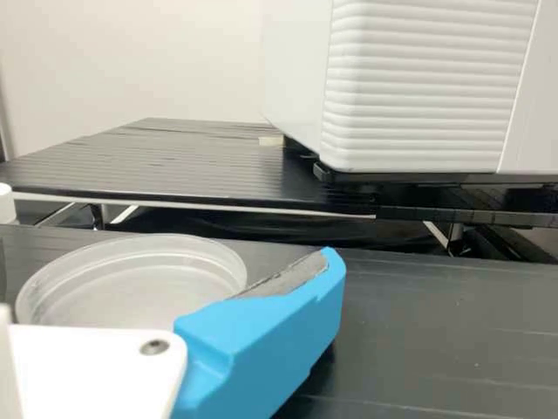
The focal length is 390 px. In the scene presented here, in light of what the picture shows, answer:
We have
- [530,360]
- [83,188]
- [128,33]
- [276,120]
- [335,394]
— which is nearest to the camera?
[335,394]

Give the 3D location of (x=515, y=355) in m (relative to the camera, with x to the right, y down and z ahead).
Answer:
(0.097, 0.060, 0.162)

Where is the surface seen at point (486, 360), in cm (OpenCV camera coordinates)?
(8.3, 6.1, 15.8)

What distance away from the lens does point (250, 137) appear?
2.303 feet

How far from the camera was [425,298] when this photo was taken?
20.0 cm

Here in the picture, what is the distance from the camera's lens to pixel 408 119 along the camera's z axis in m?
0.27

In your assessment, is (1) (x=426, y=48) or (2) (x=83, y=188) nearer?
(1) (x=426, y=48)

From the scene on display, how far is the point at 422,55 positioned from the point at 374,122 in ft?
0.17

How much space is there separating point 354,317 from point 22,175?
367 mm

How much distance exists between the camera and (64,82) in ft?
3.05

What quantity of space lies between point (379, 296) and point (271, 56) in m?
0.42

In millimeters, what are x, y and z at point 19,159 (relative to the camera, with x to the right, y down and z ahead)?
(-295, -57, 450)

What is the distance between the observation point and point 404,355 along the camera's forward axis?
6.26 inches

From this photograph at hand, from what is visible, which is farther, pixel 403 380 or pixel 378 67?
pixel 378 67

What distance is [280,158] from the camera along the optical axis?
0.53 metres

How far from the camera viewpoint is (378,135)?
0.891 ft

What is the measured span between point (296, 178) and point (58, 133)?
79.2cm

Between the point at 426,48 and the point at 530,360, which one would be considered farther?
the point at 426,48

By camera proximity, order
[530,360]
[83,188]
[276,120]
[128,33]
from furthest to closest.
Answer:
[128,33] → [276,120] → [83,188] → [530,360]

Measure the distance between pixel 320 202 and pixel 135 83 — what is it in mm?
737

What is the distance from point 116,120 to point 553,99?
906mm

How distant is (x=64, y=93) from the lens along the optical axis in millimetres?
937

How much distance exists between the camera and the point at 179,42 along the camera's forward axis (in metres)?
0.89
